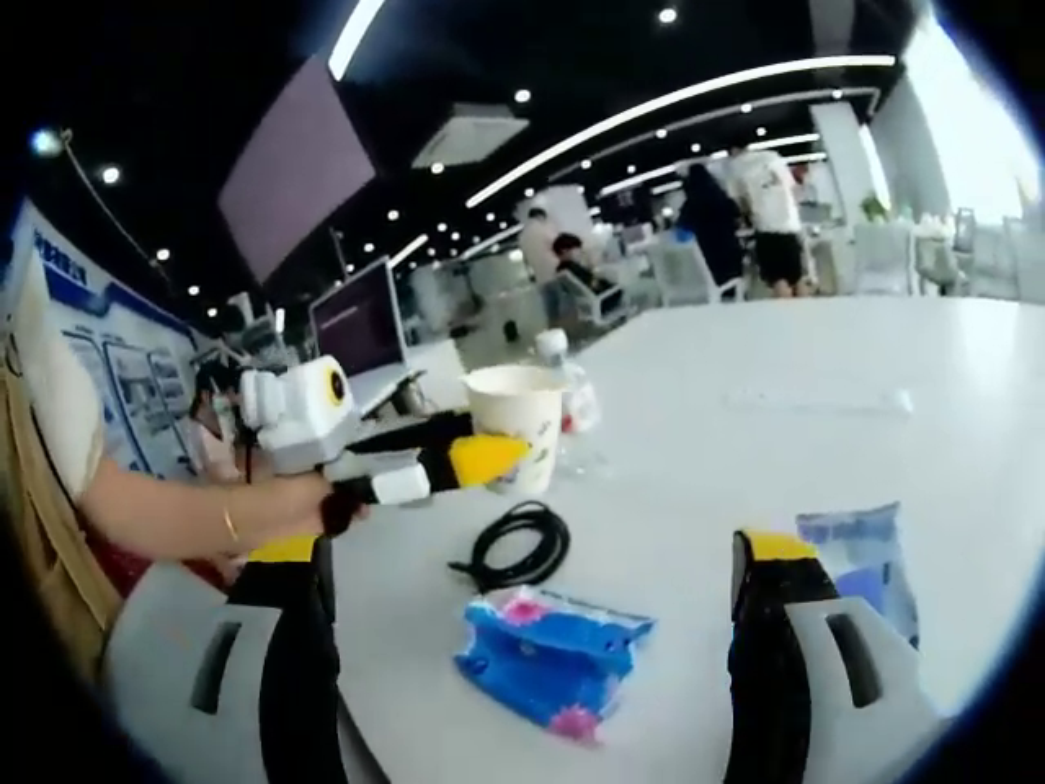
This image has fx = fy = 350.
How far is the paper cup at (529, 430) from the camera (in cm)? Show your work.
Real size ~ 5.3 cm
Endpoints: (477, 430), (559, 430)
Size in the image = 559 - 477 = 82 px
Distance from the camera = focal length * real size / size in the image = 350 * 5.3 / 82 = 22.6 cm
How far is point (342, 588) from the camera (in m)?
0.318
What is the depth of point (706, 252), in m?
2.215
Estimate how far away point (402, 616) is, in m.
0.267
